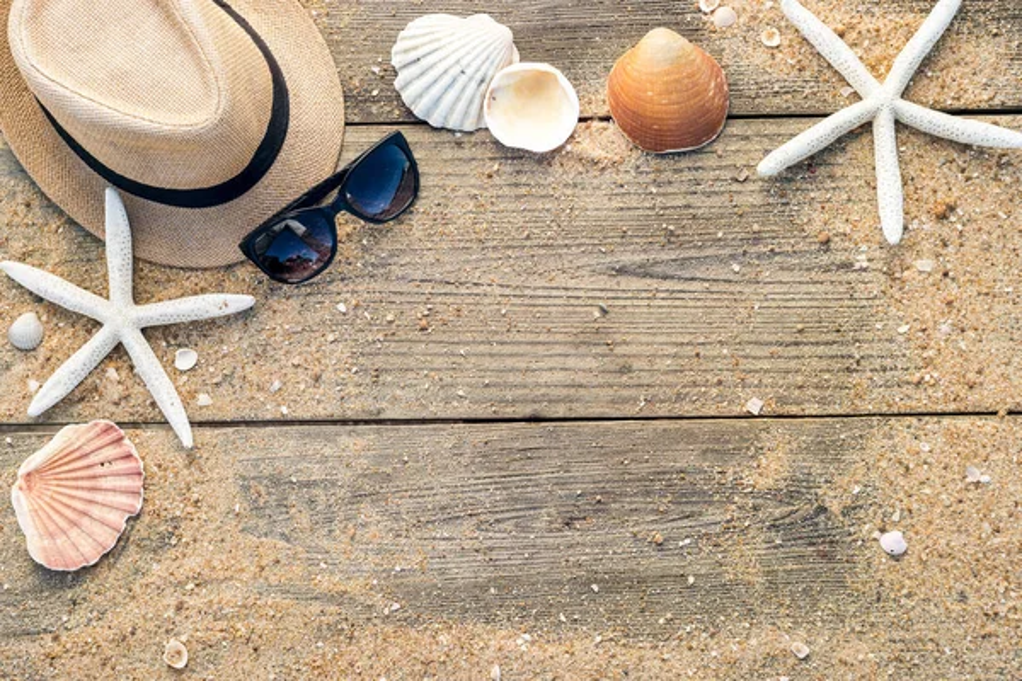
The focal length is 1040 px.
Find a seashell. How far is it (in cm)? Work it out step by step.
Pixel: (77, 494)
Edges: (41, 564), (114, 426)
Span in pixels = √((114 − 41)² + (564 − 426)²) = 156 px
Actual span ≈ 11.4 cm
Distance from the camera = focal length × actual span ÷ span in pixels = 1040 × 11.4 ÷ 156 = 76.0 cm
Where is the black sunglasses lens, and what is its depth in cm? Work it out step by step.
Pixel: (297, 246)
Edges: (259, 264), (333, 227)
Span in pixels = √((333 − 259)² + (264 − 227)²) = 83 px
Actual span ≈ 5.9 cm
Distance from the camera = focal length × actual span ÷ span in pixels = 1040 × 5.9 ÷ 83 = 73.9 cm
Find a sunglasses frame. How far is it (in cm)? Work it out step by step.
Pixel: (333, 206)
Edges: (249, 259), (411, 150)
Span in pixels = √((411 − 249)² + (259 − 150)²) = 195 px
Actual span ≈ 13.9 cm
Distance from the camera = focal length × actual span ÷ span in pixels = 1040 × 13.9 ÷ 195 = 74.1 cm
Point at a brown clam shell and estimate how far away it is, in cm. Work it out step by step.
Pixel: (668, 94)
Edges: (625, 53), (714, 138)
Span in pixels = √((714 − 625)² + (138 − 53)²) = 123 px
Actual span ≈ 8.8 cm
Distance from the camera = focal length × actual span ÷ span in pixels = 1040 × 8.8 ÷ 123 = 74.4 cm
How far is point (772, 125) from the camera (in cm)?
77.7
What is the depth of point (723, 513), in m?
0.775
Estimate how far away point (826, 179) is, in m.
0.772
